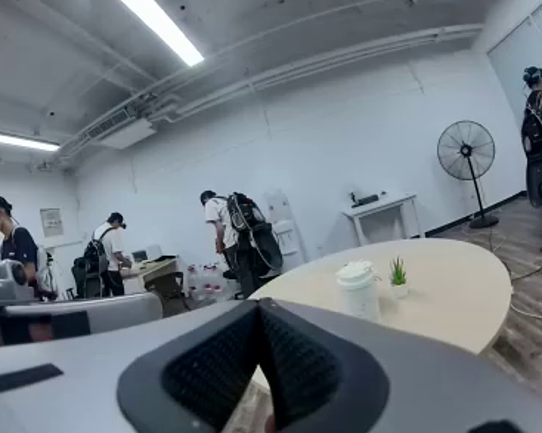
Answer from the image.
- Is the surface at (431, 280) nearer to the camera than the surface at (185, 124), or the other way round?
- the surface at (431, 280)
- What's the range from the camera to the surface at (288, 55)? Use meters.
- 2.70 m
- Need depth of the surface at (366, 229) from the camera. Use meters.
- 2.95 m
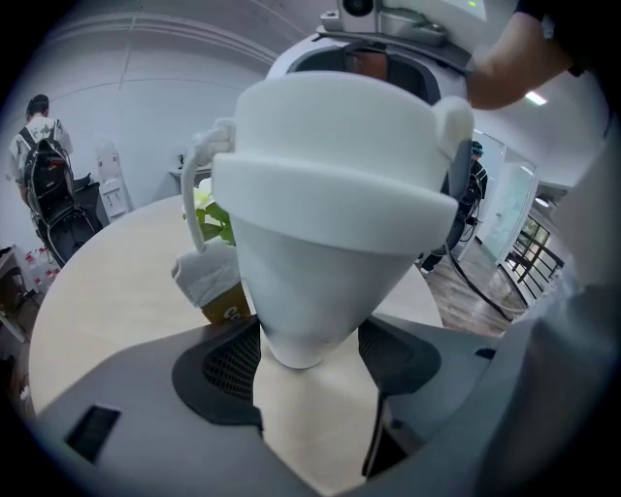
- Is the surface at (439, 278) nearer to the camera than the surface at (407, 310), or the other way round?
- the surface at (407, 310)
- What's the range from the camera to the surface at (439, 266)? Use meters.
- 1.69 m
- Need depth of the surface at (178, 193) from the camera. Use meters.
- 1.66 m
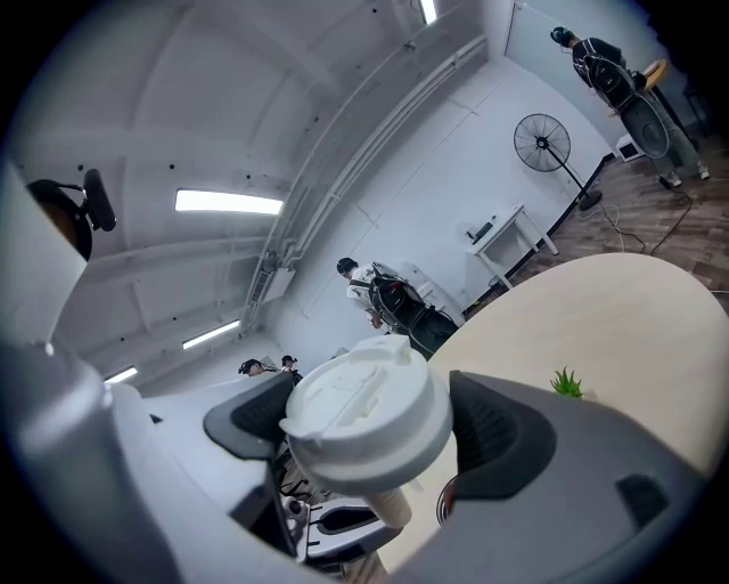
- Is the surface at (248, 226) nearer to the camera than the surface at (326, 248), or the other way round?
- the surface at (248, 226)
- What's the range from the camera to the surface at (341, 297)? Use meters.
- 3.24 m
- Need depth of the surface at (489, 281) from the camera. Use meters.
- 2.18 m
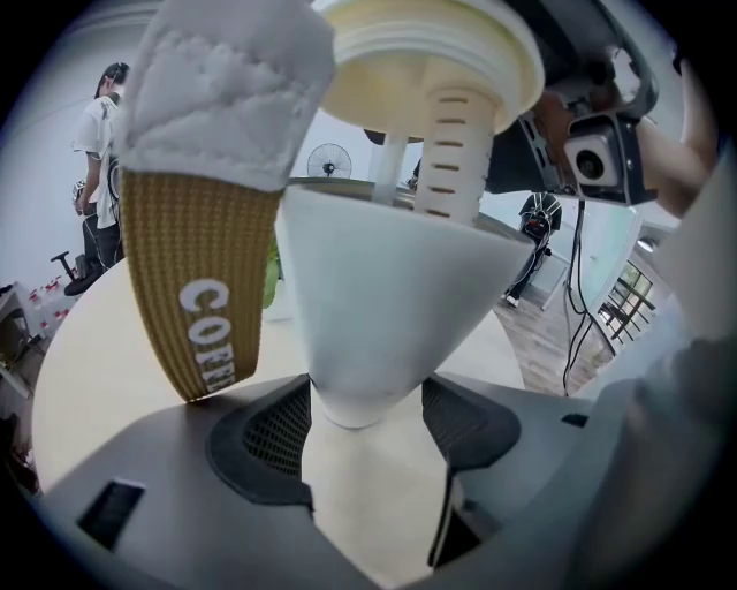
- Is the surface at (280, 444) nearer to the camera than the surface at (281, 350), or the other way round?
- the surface at (280, 444)
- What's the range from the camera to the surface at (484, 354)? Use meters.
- 0.21 m
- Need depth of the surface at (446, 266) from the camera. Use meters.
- 0.03 m
